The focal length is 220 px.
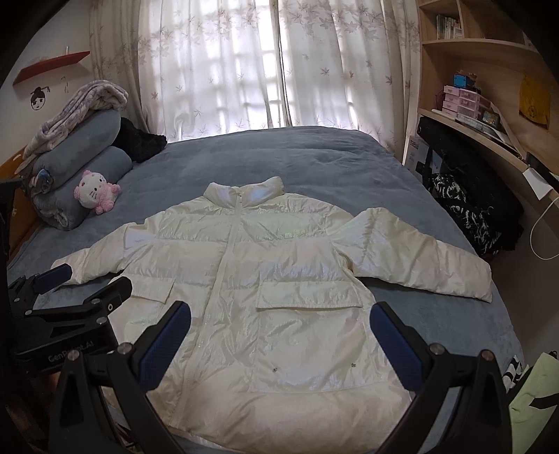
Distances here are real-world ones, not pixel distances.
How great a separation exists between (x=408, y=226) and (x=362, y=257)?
0.174 metres

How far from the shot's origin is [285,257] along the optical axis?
425 millimetres

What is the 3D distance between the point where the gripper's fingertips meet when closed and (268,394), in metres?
0.186

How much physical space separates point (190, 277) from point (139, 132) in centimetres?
141.0

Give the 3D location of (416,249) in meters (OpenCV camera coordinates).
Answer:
(0.300, 0.019, 0.407)

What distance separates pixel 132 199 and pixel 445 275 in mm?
1091

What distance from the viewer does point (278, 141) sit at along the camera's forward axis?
1050mm

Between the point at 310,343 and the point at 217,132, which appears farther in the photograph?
the point at 217,132

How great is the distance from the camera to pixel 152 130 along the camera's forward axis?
1256 mm

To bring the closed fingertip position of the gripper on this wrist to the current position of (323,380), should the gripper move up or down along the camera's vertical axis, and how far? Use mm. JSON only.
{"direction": "down", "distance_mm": 148}

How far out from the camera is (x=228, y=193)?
58.3 cm

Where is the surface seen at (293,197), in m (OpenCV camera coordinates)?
(0.036, -0.121, 0.584)

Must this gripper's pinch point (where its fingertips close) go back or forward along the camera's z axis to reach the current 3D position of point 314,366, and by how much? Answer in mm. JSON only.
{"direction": "forward", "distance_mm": 126}

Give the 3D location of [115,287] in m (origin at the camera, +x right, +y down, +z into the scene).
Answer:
(-0.128, 0.036, 0.127)

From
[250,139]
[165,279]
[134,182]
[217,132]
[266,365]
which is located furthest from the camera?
[217,132]

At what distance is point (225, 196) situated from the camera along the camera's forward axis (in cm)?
58.1

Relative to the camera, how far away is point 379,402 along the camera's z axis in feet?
0.639

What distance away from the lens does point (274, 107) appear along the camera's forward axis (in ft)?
4.061

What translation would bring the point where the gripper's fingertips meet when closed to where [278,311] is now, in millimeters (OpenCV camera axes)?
(-5, 78, 207)

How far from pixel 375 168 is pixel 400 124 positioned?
2.175ft

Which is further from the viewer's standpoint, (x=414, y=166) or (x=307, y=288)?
(x=414, y=166)

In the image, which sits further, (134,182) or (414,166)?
(414,166)

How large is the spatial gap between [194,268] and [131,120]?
1.610 metres

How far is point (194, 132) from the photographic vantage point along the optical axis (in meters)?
1.316

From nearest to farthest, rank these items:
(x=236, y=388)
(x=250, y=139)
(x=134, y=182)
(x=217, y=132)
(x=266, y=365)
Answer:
(x=236, y=388) < (x=266, y=365) < (x=134, y=182) < (x=250, y=139) < (x=217, y=132)

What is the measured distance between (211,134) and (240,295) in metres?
1.375

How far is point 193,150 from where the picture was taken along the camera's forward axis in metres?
1.092
